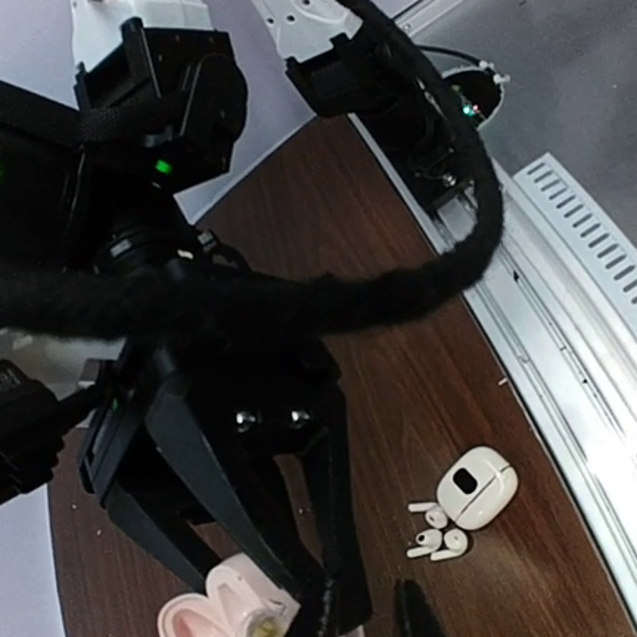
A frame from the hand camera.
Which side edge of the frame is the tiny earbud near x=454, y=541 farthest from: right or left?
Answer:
left
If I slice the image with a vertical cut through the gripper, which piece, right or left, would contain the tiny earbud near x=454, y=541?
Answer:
right
